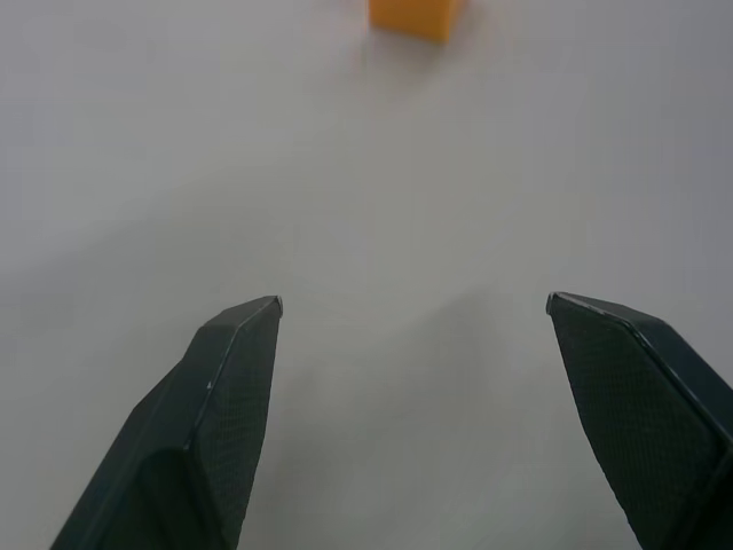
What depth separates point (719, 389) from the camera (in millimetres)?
61

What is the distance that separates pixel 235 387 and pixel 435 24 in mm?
148

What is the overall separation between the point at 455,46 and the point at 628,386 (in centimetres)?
13.5

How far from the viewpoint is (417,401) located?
10.1 cm

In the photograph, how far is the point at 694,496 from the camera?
58 mm

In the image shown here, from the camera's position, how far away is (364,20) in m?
0.168

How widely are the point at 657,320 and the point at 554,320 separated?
2.4 cm

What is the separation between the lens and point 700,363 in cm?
6.4

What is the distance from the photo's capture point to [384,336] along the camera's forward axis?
110 mm

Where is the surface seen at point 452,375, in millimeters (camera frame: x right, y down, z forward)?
(20, 23, 104)

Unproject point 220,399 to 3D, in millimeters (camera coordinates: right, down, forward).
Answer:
(-21, 18, 64)

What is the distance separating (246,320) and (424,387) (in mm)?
45

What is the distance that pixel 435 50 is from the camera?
160 mm

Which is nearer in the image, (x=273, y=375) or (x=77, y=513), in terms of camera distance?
(x=77, y=513)

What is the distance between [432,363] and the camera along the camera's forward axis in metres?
0.108

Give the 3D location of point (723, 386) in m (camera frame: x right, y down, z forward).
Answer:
(0.049, 0.015, 0.061)

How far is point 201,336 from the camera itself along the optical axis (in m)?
0.071

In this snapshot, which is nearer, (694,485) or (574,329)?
(694,485)

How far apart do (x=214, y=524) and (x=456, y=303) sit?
0.074 metres
